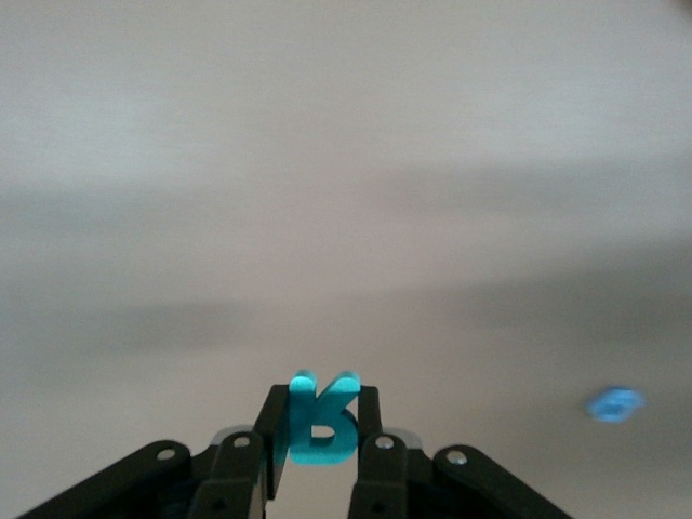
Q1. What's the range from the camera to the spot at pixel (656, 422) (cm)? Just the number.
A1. 35.8

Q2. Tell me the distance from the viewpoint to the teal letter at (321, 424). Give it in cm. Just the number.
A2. 14.7

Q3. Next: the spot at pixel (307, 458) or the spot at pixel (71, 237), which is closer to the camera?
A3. spot at pixel (307, 458)

